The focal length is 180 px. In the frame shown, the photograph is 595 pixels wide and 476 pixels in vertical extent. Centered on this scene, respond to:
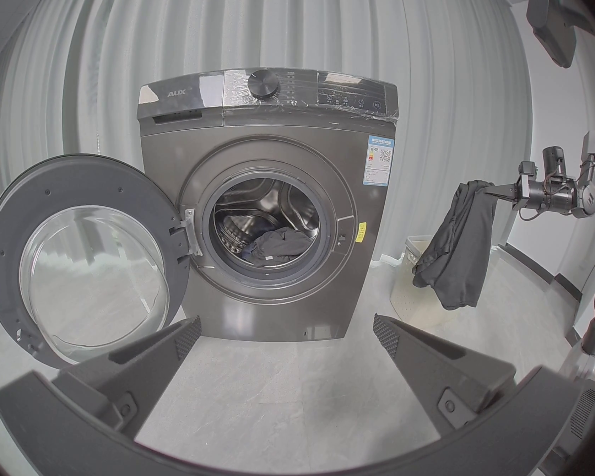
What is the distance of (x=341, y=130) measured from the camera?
33.7cm

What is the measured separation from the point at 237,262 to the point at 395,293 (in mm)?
741

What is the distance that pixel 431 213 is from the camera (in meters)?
1.11

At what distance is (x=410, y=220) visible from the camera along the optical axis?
1.08 meters

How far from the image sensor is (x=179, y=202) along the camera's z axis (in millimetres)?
384

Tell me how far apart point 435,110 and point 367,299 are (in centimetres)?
114.8

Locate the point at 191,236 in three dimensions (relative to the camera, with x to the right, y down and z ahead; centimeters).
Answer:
(-27.0, -0.1, 42.7)

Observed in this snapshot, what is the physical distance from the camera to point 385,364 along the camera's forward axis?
0.58 m

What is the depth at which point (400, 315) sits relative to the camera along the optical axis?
0.77 metres

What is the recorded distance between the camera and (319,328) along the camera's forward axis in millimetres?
621

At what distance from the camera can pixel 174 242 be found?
1.192ft

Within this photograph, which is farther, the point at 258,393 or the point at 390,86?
the point at 258,393

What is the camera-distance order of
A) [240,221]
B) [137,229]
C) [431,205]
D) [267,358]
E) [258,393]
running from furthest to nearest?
[431,205], [240,221], [267,358], [258,393], [137,229]

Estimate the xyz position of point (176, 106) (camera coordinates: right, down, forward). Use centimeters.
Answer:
(-24.2, -26.5, 27.1)

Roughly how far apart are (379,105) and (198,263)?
59.4 cm

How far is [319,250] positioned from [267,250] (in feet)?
0.59

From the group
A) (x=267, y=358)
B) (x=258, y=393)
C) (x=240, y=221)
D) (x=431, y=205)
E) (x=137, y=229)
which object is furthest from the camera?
(x=431, y=205)

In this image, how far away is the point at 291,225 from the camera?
0.74 metres

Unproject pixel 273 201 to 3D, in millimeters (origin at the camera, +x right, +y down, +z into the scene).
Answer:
(-92, -140, 693)

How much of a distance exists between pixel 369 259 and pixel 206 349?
2.144 feet

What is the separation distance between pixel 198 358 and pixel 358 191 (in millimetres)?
748

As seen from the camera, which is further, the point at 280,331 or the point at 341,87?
the point at 280,331
